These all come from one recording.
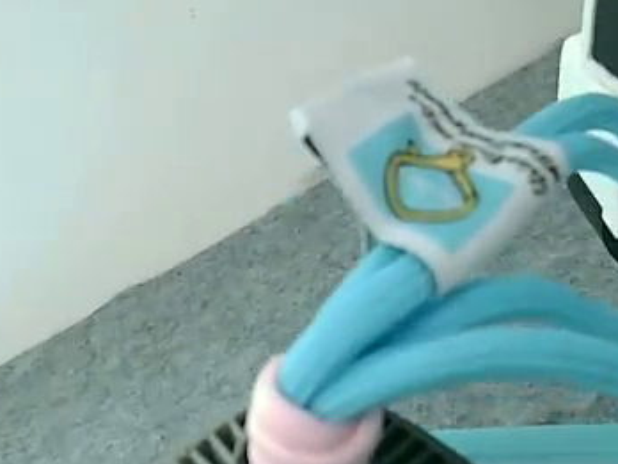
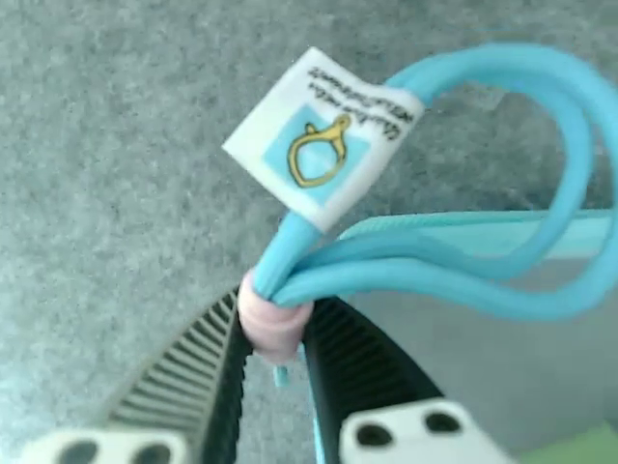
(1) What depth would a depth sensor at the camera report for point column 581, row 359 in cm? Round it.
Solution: Estimated at 15 cm.
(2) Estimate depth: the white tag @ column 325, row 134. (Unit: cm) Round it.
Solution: About 8 cm from the camera.
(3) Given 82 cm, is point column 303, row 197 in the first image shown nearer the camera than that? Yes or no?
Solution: Yes.
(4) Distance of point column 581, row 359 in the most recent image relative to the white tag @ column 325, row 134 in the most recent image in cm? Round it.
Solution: Estimated: 13 cm.
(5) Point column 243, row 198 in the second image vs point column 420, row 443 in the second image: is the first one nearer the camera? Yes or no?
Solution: No.
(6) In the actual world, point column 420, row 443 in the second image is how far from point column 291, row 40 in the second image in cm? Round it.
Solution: My estimate is 14 cm.
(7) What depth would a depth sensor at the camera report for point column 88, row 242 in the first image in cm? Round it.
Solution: Around 49 cm.
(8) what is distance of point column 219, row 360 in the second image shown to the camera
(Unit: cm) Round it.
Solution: Looks like 9 cm.
